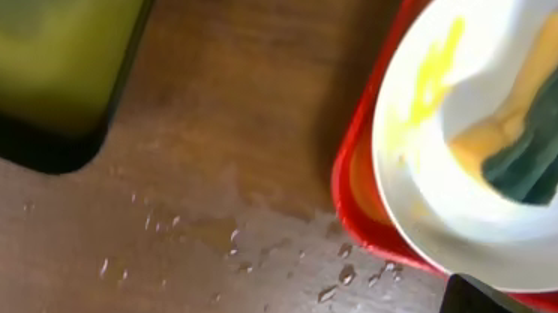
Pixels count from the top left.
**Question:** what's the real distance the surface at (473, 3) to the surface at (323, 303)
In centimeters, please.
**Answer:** 18.7 cm

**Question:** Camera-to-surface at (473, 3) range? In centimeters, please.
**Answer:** 25.8 cm

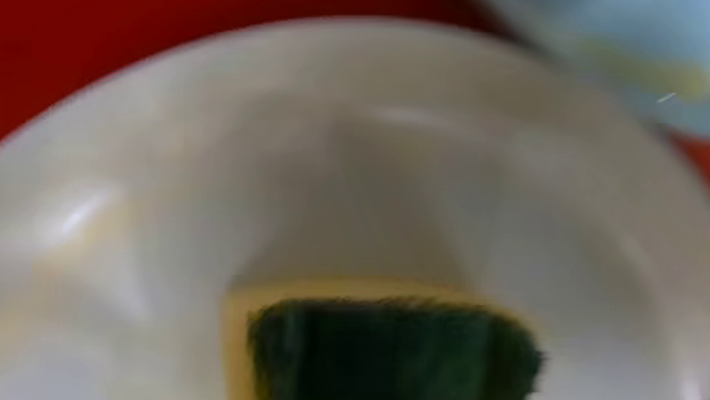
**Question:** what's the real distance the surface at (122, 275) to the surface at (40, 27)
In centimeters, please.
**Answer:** 4.6 cm

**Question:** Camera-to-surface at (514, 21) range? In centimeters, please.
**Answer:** 13.2 cm

